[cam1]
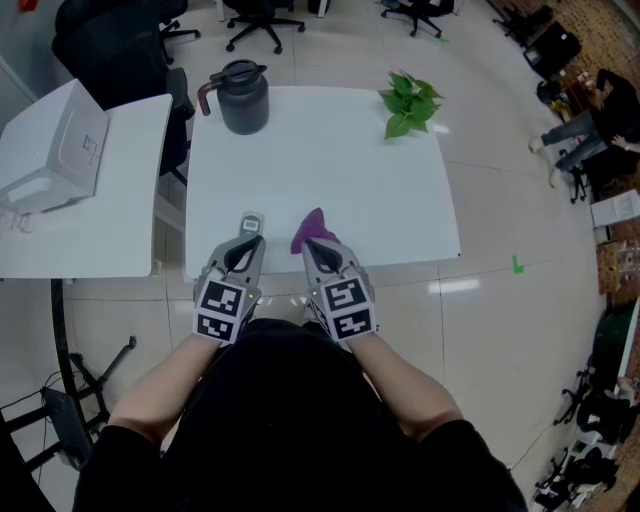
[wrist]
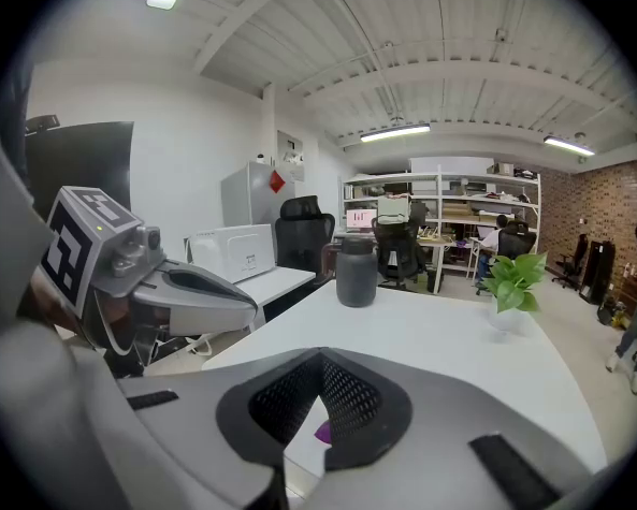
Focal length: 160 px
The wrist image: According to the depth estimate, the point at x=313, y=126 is 2.19 m from the camera.
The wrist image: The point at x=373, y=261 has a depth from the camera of 0.48 m.
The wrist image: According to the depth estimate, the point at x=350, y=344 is 0.35 m from the camera.
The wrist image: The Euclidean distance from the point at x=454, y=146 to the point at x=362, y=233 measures 2.63 m.
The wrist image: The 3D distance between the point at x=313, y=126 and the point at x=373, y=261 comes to 2.68 m.
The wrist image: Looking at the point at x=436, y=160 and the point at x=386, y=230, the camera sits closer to the point at x=386, y=230.
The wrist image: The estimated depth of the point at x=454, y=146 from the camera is 2.27 m.
